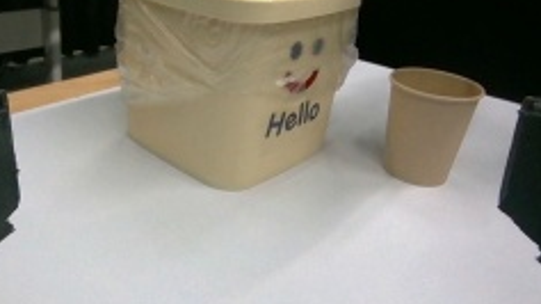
Prompt: How much distance separates the camera from the cup (cm)?
Response: 37.7

Prompt: Next: overall length of the cup. (Unit: cm)
Response: 9.7

